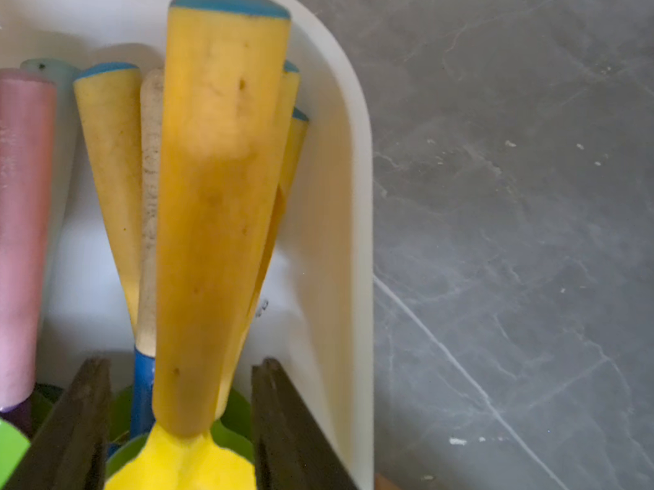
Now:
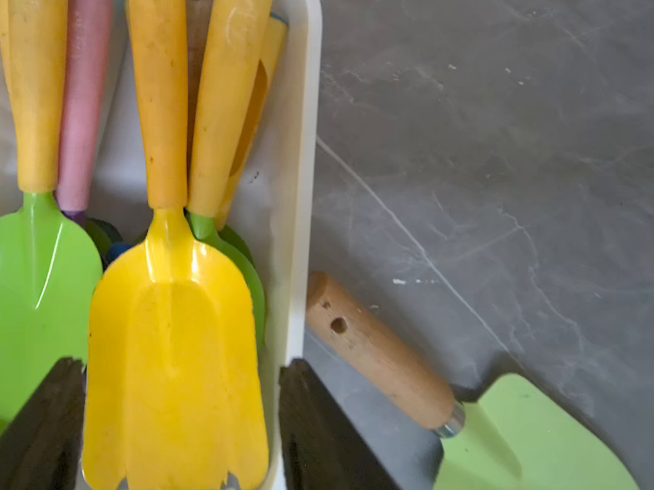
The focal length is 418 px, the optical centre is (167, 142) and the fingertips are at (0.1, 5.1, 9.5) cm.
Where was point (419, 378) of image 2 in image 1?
out of view
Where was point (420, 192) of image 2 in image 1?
[478, 317]
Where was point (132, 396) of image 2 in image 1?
out of view
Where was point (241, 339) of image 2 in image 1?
out of view
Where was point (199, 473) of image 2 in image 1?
out of view
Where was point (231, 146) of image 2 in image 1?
[239, 314]
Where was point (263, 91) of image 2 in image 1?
[281, 216]
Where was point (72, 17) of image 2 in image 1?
out of view
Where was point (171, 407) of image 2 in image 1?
out of view
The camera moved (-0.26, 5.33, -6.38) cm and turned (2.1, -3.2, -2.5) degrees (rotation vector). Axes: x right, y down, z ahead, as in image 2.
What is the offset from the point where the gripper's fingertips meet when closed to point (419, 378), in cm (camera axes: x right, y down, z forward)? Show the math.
Match in image 1: out of view, so can't triangulate
Estimated depth ≈ 18.6 cm
Right of the camera ≈ 11.2 cm
Down from the camera ≈ 9.8 cm
Offset = (right, down, depth) - fingertips = (11.2, 9.8, 18.6) - (0.1, 5.1, 9.5) = (11.1, 4.7, 9.1) cm
Between the fingers? no
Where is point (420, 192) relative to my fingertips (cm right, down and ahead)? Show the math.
Match in image 1: (478, 317)
Lens distortion: small
Without the rotation = (478, 317) rotated by (-2.1, 3.2, 2.5) degrees = (513, 359)
Disparity in y = 359 - 192 = 167 px
Pixels from centre = 359 - 142 = 217 px
Depth = (focal length * move down - pixels from centre * move ahead) / disparity = (418 * 5.33 - 217 * (-6.38)) / 167 = (2227.94 - (-1384.46)) / 167 = 3612.4 / 167 = 21.6 cm
Right of the camera ≈ 13.0 cm
Down from the camera ≈ 2.4 cm
Offset = (right, down, depth) - fingertips = (13.0, 2.4, 21.6) - (0.1, 5.1, 9.5) = (12.9, -2.7, 12.1) cm
Between the fingers? no
